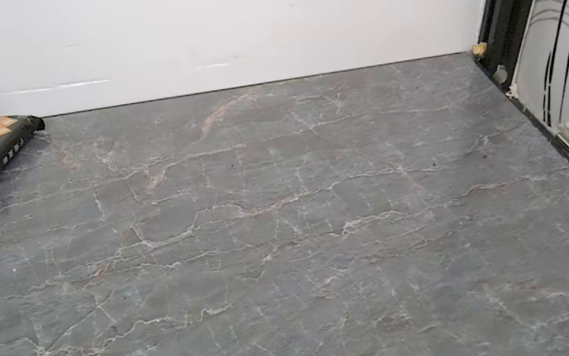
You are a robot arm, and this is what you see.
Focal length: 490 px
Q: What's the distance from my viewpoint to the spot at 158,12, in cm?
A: 43
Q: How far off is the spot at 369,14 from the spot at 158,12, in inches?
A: 7
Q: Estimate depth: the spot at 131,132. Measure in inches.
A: 15
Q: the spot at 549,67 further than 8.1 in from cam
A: yes
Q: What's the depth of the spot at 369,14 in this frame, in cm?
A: 46
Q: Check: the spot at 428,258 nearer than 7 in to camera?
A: no
